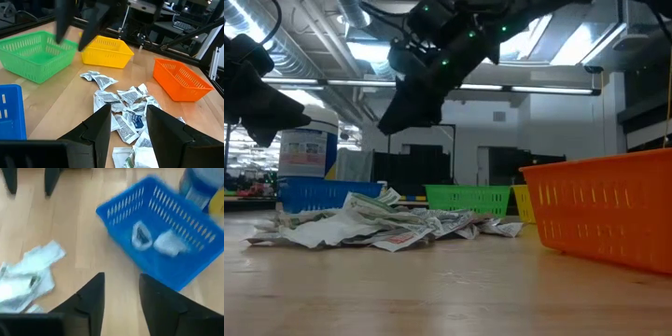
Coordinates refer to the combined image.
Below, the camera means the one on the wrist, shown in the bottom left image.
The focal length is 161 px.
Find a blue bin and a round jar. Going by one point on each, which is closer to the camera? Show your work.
Blue bin: pixel (166, 257), depth ≈ 25.8 cm
Round jar: pixel (216, 188), depth ≈ 22.4 cm
Compare the depths: 22.4 < 25.8
Closer to the camera: round jar
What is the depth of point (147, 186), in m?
0.257
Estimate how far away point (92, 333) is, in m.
0.067
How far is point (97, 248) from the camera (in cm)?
26.8
